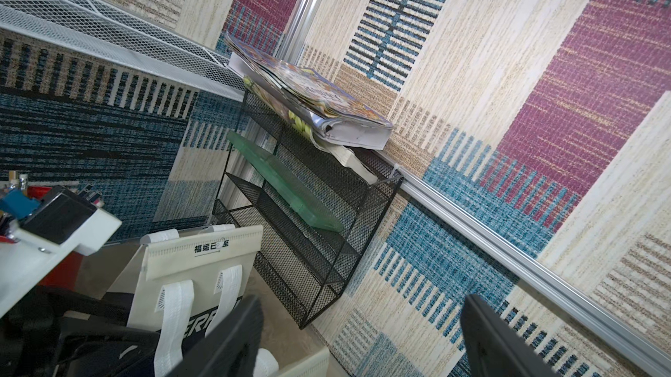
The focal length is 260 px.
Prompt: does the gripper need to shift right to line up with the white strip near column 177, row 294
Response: nope

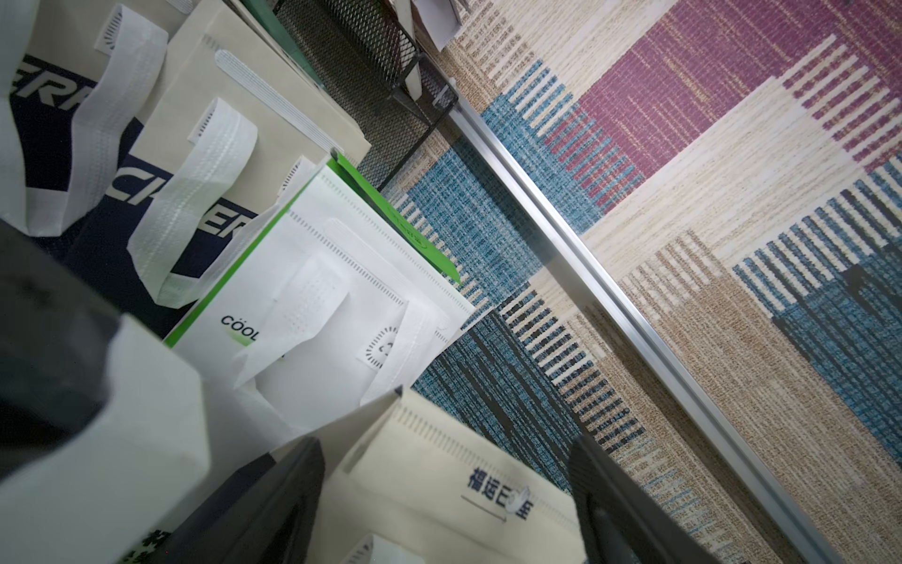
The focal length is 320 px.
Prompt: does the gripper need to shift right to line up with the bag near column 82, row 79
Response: nope

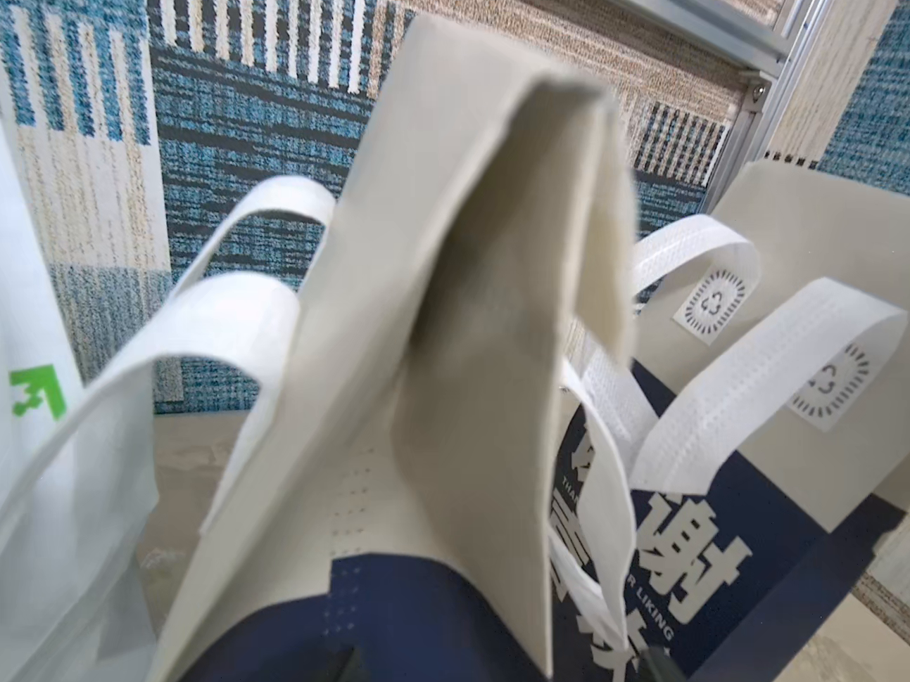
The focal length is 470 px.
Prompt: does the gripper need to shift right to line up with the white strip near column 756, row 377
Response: yep

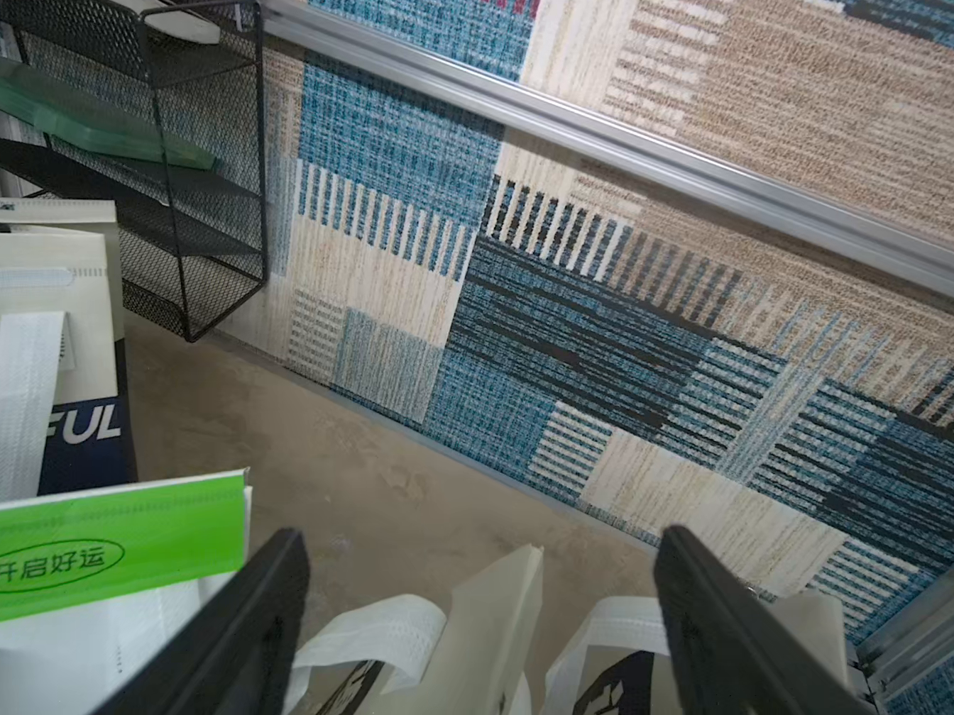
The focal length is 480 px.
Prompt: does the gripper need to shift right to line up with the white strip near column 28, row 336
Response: nope

